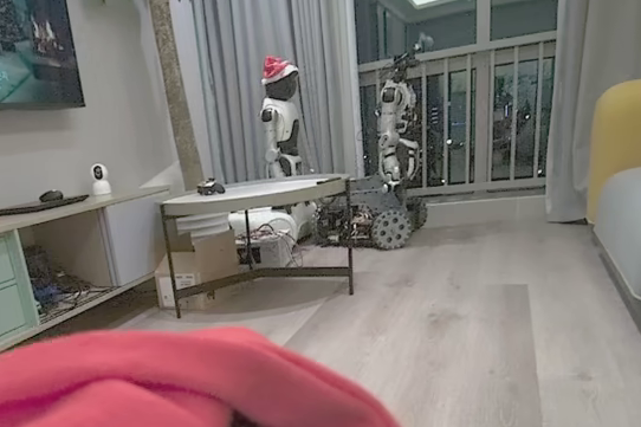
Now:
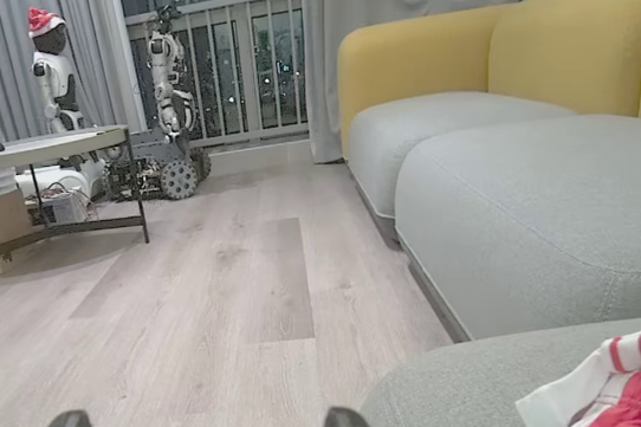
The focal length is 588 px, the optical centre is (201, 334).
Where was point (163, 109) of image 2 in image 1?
[386, 157]
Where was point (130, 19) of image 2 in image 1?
[363, 66]
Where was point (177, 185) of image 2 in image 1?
[389, 235]
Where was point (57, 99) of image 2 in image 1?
[279, 144]
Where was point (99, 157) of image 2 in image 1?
[313, 202]
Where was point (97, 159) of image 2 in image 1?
[310, 203]
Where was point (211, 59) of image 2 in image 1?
[443, 107]
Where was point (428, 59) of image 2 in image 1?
out of view
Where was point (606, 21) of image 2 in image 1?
out of view
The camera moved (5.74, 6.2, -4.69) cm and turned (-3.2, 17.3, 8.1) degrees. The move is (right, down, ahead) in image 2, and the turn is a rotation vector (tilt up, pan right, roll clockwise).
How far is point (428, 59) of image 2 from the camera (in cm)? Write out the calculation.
In image 1: out of view, so can't triangulate
Depth ≈ 254.2 cm
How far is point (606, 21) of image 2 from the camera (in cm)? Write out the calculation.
In image 1: out of view, so can't triangulate
Depth ≈ 153.8 cm
